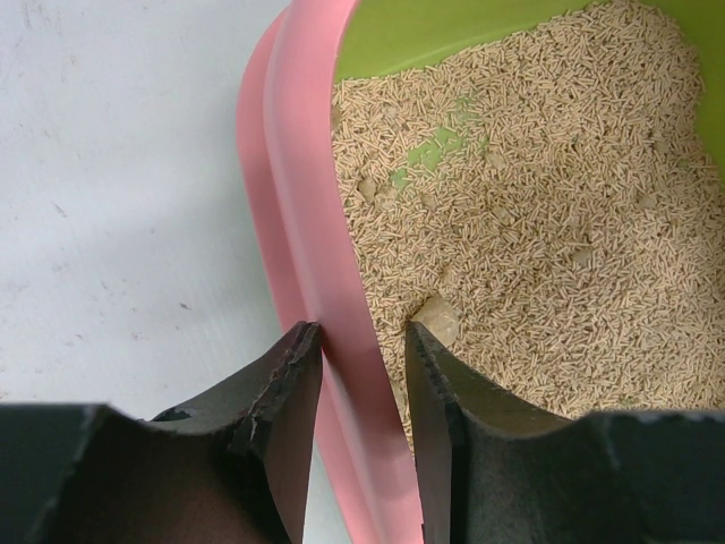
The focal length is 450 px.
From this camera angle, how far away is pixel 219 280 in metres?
0.27

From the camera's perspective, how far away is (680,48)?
0.25 metres

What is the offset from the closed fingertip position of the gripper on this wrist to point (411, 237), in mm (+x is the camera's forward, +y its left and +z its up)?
(106, -28, 40)

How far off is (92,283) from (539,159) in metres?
0.27

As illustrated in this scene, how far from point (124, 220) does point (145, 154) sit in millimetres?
41

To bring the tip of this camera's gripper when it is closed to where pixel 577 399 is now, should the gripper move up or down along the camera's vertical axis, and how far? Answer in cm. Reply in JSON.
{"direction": "down", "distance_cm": 5.2}

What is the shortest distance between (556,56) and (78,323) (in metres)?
0.32

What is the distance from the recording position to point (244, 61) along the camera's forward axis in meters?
0.26

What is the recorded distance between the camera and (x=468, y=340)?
0.25 metres

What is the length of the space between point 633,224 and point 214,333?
0.824 ft

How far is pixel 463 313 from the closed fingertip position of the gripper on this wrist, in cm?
12.0

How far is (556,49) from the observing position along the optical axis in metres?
0.25

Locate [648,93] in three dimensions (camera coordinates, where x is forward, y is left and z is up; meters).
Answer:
(0.253, -0.165, 0.105)

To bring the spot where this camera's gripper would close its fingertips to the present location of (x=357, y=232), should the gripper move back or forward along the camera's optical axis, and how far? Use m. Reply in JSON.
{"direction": "forward", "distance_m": 0.100}

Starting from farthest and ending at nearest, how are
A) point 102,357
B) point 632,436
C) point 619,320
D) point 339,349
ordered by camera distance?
point 102,357 > point 619,320 > point 339,349 > point 632,436

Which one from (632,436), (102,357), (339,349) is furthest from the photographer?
(102,357)

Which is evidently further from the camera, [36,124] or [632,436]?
[36,124]

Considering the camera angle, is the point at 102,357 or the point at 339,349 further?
the point at 102,357

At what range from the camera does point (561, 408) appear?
251 millimetres

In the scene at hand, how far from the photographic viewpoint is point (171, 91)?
25.7 centimetres

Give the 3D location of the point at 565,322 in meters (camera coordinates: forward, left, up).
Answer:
(0.247, -0.113, -0.026)

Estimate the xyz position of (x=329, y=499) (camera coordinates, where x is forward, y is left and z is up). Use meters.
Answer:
(0.276, 0.021, -0.139)

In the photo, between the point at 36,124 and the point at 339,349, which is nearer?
the point at 339,349

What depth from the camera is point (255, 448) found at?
0.211ft

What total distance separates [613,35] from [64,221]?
33.6 cm

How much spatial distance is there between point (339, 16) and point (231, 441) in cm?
11.4

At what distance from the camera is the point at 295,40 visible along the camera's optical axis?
0.12 m
